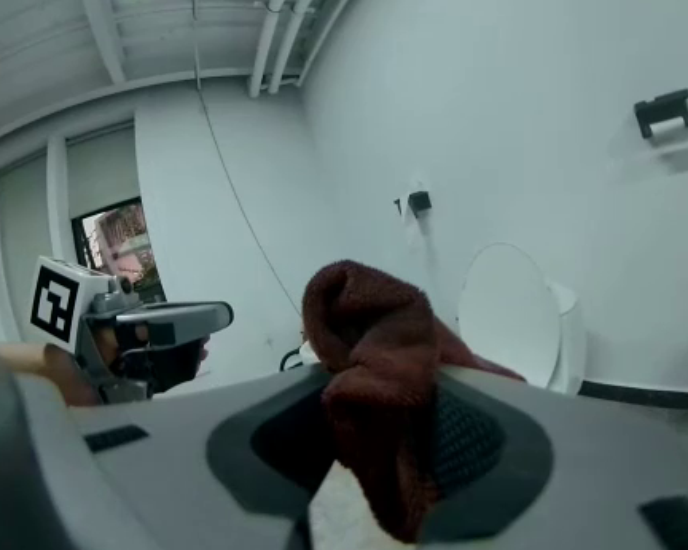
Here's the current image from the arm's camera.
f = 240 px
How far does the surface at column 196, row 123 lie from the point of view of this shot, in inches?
67 inches

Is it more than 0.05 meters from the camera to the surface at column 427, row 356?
yes

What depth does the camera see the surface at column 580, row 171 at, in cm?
51 centimeters

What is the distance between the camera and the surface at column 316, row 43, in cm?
140 centimeters

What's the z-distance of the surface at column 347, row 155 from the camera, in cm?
167 centimeters

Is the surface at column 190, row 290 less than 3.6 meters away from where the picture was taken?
yes

